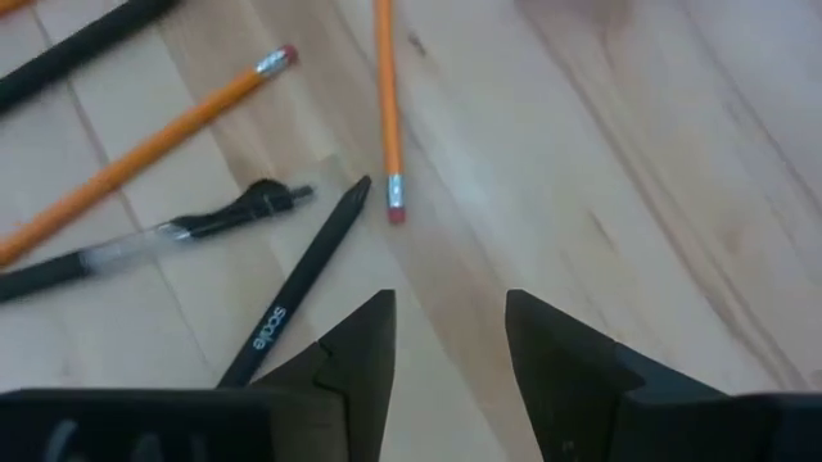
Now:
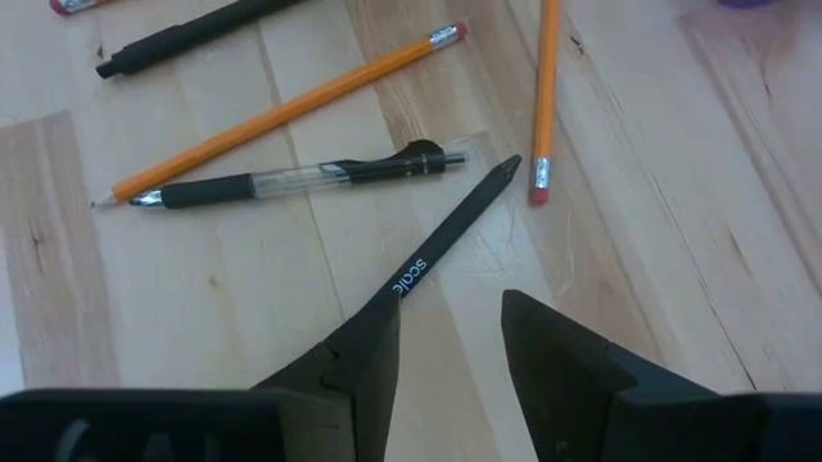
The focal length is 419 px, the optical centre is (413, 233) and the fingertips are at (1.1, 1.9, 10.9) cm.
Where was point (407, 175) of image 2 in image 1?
[254, 219]
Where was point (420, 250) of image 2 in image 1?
[281, 295]
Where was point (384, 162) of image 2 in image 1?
[225, 212]
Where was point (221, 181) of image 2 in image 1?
[57, 261]
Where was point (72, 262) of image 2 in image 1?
out of view
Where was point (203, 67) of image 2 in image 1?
[12, 137]
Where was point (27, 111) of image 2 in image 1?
out of view
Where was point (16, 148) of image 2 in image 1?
out of view
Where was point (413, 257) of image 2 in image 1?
[273, 304]
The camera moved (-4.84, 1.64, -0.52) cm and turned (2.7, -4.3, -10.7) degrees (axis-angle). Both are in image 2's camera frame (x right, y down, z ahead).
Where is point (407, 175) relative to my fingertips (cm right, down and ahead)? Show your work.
Match in image 1: (254, 219)
Lens distortion: small
Without the rotation = (254, 219) rotated by (-2.7, 4.3, 10.7) degrees = (293, 213)
Disparity in x = 293 − 407 = -114 px
Pixels from centre = 293 − 413 = -120 px
Depth = (focal length × move right − pixels from centre × move ahead) ÷ disparity = (419 × (-4.84) − (-120) × (-0.52)) ÷ (-114) = (-2027.96 − 62.4) ÷ (-114) = -2090.36 ÷ (-114) = 18.3 cm
Right of the camera = (x − centre x) × depth ÷ focal length = (407 − 413) × 18.3 ÷ 419 = -0.3 cm
Down from the camera = (y − centre y) × depth ÷ focal length = (175 − 233) × 18.3 ÷ 419 = -2.5 cm
Offset = (right, down, depth) − fingertips = (-0.3, -2.5, 18.3) − (1.1, 1.9, 10.9) = (-1.4, -4.4, 7.4) cm
Would closing now pinch that exact spot? no
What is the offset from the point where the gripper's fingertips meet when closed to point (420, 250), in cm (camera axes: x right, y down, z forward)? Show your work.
Match in image 1: (281, 295)
Lens distortion: small
Without the rotation = (281, 295) rotated by (-2.7, 4.3, 10.7) degrees = (303, 291)
Disparity in x = 303 − 420 = -117 px
Pixels from centre = 303 − 413 = -110 px
Depth = (focal length × move right − pixels from centre × move ahead) ÷ disparity = (419 × (-4.84) − (-110) × (-0.52)) ÷ (-117) = (-2027.96 − 57.2) ÷ (-117) = -2085.16 ÷ (-117) = 17.8 cm
Right of the camera = (x − centre x) × depth ÷ focal length = (420 − 413) × 17.8 ÷ 419 = 0.3 cm
Down from the camera = (y − centre y) × depth ÷ focal length = (250 − 233) × 17.8 ÷ 419 = 0.7 cm
Offset = (right, down, depth) − fingertips = (0.3, 0.7, 17.8) − (1.1, 1.9, 10.9) = (-0.8, -1.2, 6.9) cm
Would closing now pinch that exact spot? no
